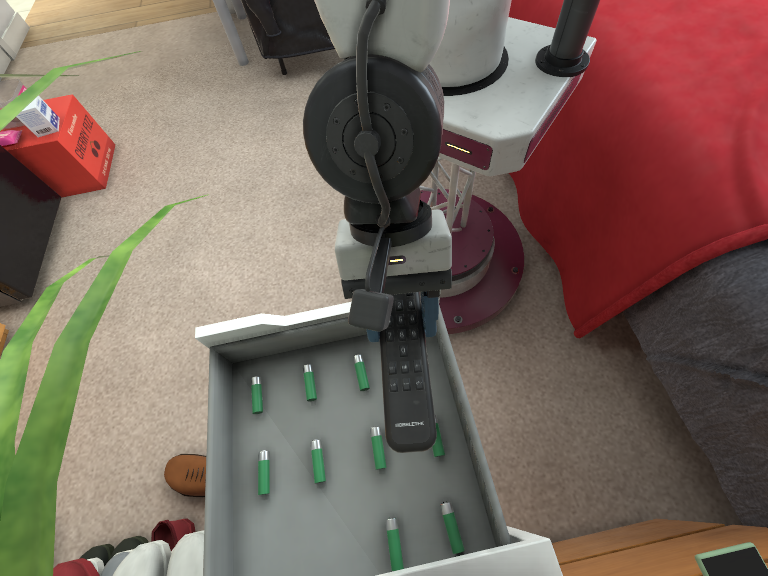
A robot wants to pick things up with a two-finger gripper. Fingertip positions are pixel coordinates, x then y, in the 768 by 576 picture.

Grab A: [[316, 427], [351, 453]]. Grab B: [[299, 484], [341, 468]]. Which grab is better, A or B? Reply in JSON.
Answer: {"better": "B", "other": "misses"}

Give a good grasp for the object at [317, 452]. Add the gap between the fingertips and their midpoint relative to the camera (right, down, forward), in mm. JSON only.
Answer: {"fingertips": [[305, 464], [333, 458]], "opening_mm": 36, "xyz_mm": [-82, 220, 485]}

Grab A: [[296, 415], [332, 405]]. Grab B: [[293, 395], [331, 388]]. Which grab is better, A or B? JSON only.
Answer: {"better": "B", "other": "misses"}

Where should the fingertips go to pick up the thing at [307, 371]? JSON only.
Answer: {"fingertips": [[298, 386], [323, 380]]}

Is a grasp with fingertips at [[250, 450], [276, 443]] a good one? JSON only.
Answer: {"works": false, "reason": "slips"}

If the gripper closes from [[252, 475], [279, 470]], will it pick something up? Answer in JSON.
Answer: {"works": true}

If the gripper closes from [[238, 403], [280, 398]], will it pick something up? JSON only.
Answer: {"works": false, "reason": "blocked"}

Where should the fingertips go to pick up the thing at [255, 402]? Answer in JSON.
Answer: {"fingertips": [[246, 398], [270, 393]]}

